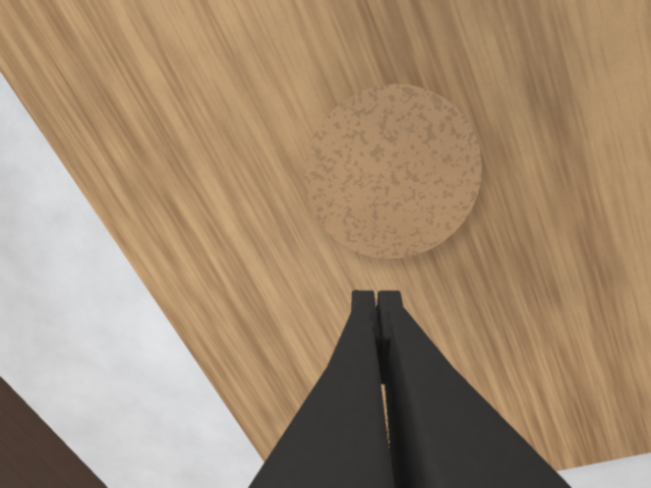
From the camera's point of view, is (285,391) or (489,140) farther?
(285,391)

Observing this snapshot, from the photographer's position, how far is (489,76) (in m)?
0.170

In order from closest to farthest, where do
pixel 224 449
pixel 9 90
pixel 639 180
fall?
1. pixel 639 180
2. pixel 9 90
3. pixel 224 449

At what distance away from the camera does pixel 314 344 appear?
9.16 inches

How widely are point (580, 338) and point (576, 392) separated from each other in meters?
0.038

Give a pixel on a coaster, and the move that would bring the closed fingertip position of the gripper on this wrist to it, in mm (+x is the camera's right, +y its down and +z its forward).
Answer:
(393,171), offset (20, -55, 81)

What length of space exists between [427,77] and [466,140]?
34 mm

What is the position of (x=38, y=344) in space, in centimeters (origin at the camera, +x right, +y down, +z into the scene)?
(-20.3, 7.1, 26.5)

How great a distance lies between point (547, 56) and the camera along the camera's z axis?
6.47 inches

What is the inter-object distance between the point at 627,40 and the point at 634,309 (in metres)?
0.133

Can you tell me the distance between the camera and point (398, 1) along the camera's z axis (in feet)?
0.538

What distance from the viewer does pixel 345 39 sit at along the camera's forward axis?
172mm

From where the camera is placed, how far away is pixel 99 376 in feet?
0.883

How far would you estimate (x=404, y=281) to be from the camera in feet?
0.690

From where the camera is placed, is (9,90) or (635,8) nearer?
(635,8)

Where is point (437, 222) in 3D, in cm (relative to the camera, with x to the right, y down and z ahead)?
(5.7, -1.1, 19.2)

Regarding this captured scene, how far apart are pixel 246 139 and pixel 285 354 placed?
132 mm

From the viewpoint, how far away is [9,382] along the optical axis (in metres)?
0.283
